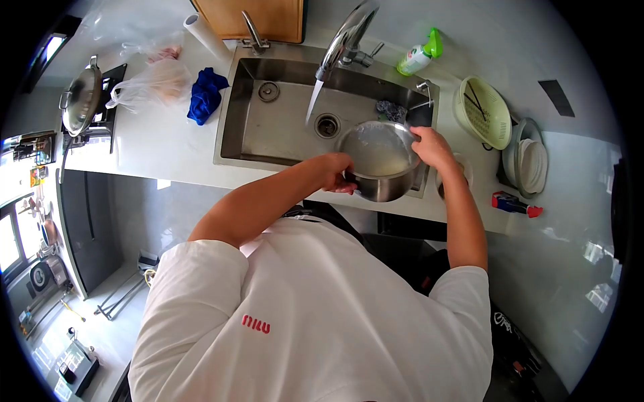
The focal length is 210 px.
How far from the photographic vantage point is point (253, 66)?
65.2cm

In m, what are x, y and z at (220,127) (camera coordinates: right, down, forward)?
(-0.301, -0.272, 0.582)

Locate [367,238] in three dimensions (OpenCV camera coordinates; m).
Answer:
(0.413, 0.210, 1.516)

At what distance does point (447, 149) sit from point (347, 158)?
23.0cm

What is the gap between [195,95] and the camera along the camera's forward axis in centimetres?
52.0

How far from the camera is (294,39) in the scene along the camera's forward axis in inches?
18.62

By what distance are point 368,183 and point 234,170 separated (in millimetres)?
434

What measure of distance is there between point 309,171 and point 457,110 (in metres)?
0.62

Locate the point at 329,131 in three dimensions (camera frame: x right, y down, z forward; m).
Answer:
(0.072, -0.349, 0.855)

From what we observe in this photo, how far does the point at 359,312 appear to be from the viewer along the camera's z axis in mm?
210

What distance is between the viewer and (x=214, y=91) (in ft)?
1.73

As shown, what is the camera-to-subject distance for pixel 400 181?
1.623 ft

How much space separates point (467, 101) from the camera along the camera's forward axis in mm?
561

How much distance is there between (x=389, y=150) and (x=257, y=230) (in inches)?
16.89

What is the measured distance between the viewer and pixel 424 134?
40.2cm

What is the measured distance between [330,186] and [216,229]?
26.4 centimetres

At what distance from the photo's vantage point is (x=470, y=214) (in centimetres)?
31.1

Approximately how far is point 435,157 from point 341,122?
0.53 m
